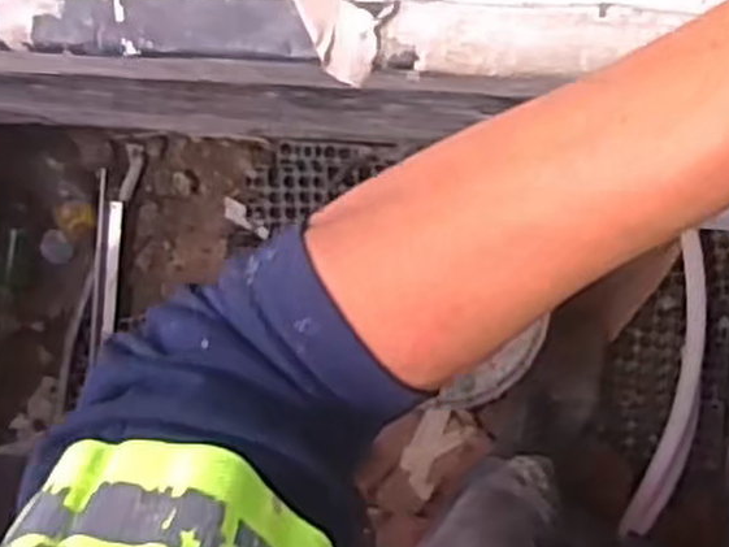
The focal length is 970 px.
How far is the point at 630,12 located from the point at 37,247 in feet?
4.818

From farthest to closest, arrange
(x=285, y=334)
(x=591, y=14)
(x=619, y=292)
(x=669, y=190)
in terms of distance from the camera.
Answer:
(x=619, y=292), (x=591, y=14), (x=285, y=334), (x=669, y=190)

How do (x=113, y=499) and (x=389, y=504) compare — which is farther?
(x=389, y=504)

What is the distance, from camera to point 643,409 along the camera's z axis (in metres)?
1.493

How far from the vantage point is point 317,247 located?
308mm

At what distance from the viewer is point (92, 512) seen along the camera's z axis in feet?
0.889

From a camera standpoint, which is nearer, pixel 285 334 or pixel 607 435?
pixel 285 334

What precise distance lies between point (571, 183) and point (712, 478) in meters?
1.311

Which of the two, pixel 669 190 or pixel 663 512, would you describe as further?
pixel 663 512

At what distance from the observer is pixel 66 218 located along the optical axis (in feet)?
5.244

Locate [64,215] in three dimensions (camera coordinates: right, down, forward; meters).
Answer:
(-0.487, -0.095, 1.599)

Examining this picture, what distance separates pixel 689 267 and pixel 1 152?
111.7cm

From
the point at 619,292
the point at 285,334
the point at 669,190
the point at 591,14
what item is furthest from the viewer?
the point at 619,292

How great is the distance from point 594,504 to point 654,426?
0.153 m

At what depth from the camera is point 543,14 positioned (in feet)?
1.213

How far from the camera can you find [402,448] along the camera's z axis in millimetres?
1497

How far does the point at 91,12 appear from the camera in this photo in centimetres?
40.5

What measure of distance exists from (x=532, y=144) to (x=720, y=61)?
0.185 feet

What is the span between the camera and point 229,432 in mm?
286

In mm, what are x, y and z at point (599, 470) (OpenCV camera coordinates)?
(359, 301, 1485)

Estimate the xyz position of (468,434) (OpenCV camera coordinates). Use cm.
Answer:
(15.7, 24.3, 147.7)

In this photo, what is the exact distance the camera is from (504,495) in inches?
35.77

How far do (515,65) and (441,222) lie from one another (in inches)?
4.50
